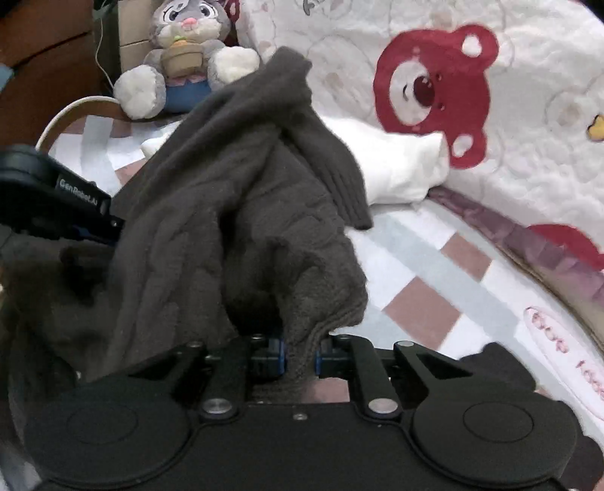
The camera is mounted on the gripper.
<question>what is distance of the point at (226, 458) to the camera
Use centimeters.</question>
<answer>About 4.1 centimeters.</answer>
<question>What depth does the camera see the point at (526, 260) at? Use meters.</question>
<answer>About 0.331 meters.</answer>
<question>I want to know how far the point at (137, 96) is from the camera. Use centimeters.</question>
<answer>About 42.8 centimeters.</answer>
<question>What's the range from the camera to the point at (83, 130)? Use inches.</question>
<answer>About 14.7 inches.</answer>
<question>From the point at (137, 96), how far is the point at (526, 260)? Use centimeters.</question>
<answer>About 76.0 centimeters.</answer>
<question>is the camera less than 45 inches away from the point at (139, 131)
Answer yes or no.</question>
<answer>Yes.</answer>
